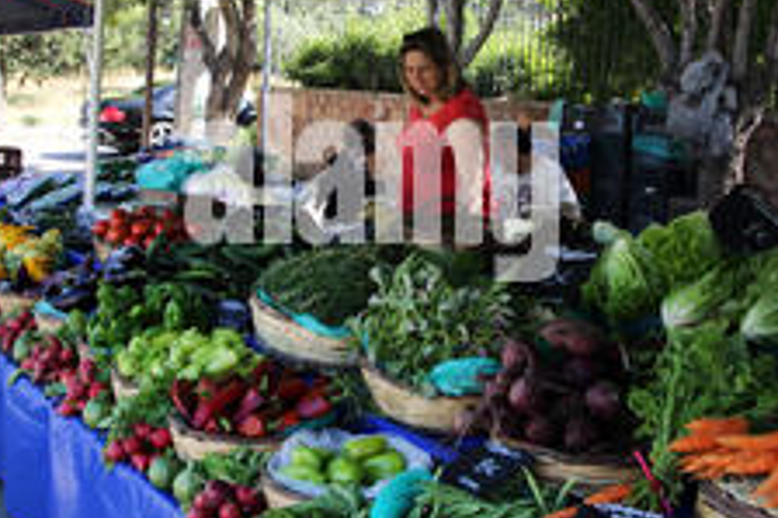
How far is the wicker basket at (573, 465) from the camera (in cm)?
216.0
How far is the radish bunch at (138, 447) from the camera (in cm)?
281.8
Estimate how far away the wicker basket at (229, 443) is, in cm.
260.5
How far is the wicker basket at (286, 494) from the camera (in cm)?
230.4
